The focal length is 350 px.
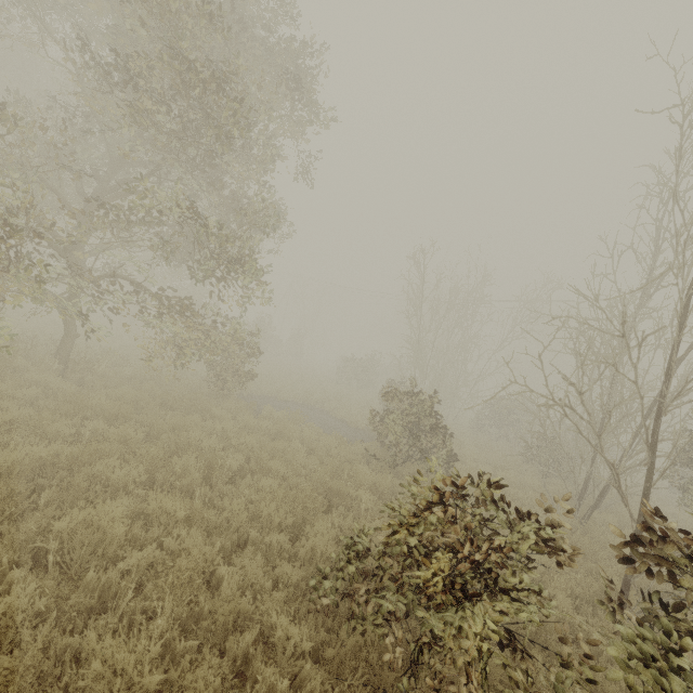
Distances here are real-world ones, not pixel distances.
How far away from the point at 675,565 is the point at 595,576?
15.7ft

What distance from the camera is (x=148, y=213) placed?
8961 millimetres

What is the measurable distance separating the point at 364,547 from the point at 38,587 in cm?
324

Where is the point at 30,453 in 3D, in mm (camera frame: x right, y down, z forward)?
(-4523, 1528, 4965)

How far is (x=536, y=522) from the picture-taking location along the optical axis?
3070 mm

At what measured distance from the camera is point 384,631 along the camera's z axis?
3414 mm

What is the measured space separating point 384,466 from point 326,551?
16.4 feet

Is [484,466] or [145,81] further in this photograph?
[484,466]

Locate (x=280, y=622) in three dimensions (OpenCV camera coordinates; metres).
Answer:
(-0.68, 2.85, 3.58)

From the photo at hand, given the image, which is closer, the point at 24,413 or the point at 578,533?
the point at 24,413

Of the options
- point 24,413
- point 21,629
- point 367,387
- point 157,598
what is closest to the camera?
point 21,629

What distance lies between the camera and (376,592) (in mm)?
2986

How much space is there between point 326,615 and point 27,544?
3289 millimetres

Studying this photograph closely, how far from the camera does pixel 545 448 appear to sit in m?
14.7

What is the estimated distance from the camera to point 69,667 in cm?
297

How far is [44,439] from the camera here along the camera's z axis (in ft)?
19.3

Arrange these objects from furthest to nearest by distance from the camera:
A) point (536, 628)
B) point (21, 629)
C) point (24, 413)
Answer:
1. point (24, 413)
2. point (536, 628)
3. point (21, 629)

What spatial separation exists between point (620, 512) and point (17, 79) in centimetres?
3298

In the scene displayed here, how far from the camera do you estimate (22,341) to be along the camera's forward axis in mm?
10828

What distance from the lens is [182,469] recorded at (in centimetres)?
617

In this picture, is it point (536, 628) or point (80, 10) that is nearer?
point (536, 628)

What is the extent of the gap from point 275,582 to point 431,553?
2.36 meters

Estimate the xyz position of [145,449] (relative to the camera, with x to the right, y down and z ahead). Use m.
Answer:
(-3.80, 1.96, 6.56)
